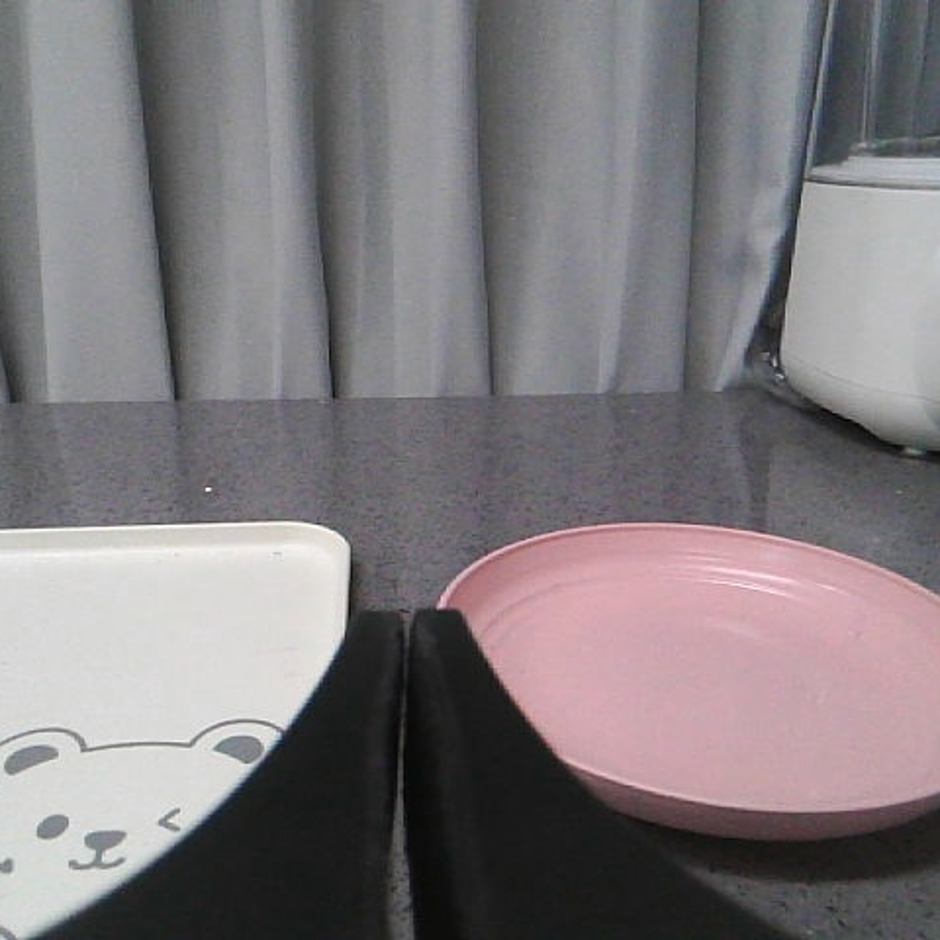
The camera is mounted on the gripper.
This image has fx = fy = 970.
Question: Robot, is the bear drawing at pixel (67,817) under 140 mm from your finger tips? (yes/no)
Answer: No

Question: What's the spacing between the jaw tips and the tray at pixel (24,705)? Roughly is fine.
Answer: 0.29 m

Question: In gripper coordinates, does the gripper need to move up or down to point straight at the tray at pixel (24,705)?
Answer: Down

